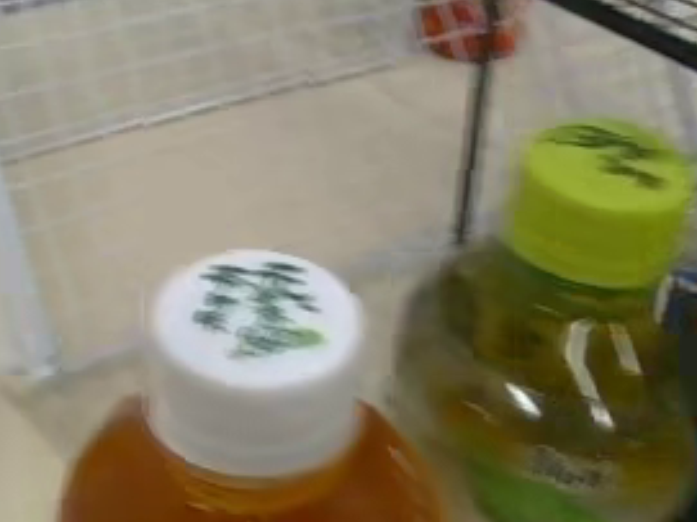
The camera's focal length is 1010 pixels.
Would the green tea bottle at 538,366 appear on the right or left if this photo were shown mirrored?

left

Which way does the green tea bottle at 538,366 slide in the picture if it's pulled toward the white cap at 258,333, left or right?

left

